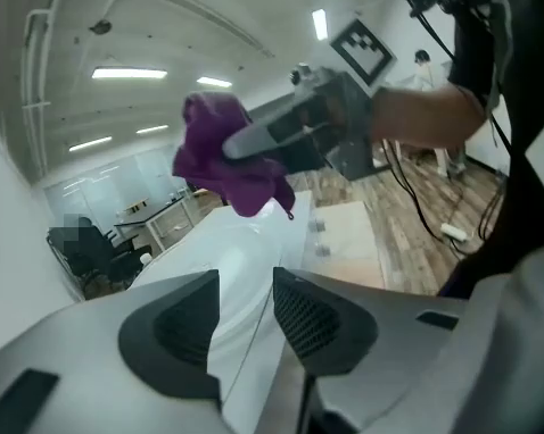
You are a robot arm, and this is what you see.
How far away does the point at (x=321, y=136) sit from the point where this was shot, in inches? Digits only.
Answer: 6.2
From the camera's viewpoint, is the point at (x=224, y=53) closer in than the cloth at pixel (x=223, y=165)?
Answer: No
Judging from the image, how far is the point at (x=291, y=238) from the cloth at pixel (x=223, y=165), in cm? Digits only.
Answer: 17.6
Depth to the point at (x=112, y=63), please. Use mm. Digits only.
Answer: 1448
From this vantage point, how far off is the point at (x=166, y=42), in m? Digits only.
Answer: 1.716
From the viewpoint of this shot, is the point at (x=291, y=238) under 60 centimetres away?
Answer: Yes
